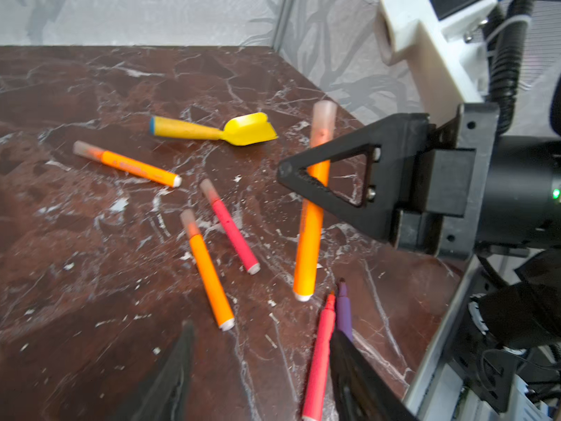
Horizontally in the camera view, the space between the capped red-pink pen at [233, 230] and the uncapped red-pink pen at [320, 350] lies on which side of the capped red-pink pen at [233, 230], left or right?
right
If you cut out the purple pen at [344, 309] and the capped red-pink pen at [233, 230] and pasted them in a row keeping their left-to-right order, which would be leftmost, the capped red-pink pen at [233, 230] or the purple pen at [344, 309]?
the capped red-pink pen
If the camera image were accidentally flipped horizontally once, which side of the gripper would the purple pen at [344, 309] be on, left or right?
left
